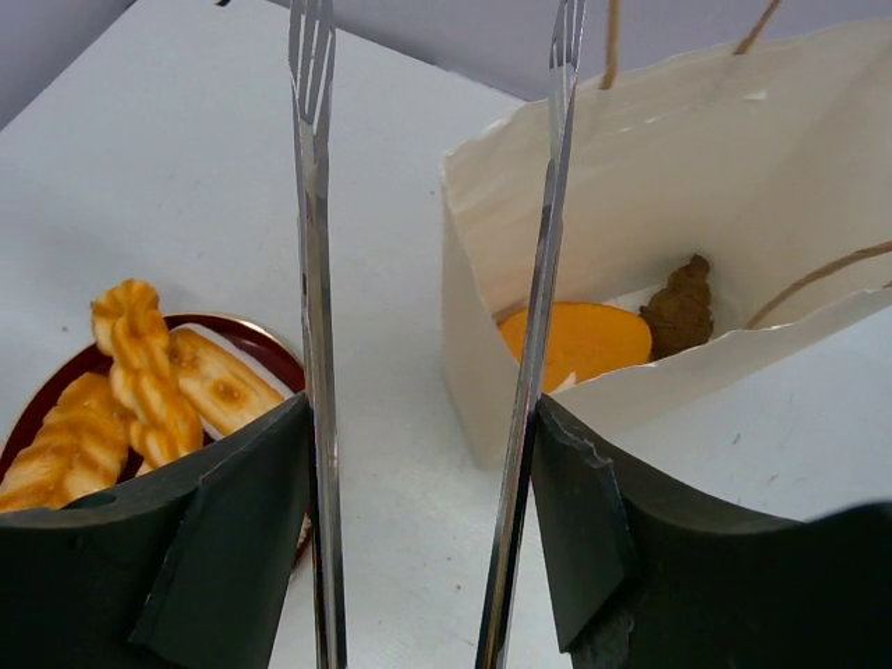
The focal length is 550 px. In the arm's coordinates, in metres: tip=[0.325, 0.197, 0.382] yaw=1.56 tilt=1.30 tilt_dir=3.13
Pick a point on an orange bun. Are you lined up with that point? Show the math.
Orange bun: pixel (579, 342)
Going straight down, the gripper lands at: (448, 527)
Error right in the image ~ 0.116 m
Error up in the image ~ 0.151 m
Image right, in the arm's axes = (cos(yaw), sin(yaw)) = (cos(1.56), sin(1.56)) = (0.011, 1.000)
Image up, in the arm's axes = (-sin(yaw), cos(yaw)) = (-1.000, 0.011)
Move = error right * image right + error up * image up = 0.116 * (0.011, 1.000) + 0.151 * (-1.000, 0.011) = (-0.150, 0.118) m
New position = tip + move = (0.325, 0.197) + (-0.150, 0.118) = (0.175, 0.315) m
Length of the move = sqrt((-0.150)**2 + 0.118**2) = 0.191 m
Lined up (within 0.02 m)? 0.191 >= 0.02, so no
